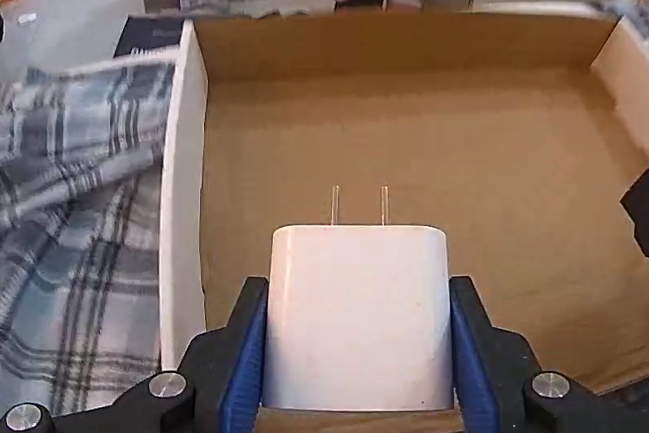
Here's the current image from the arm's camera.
the white charger how wide
[centimetres] Just the number. -> 3.8
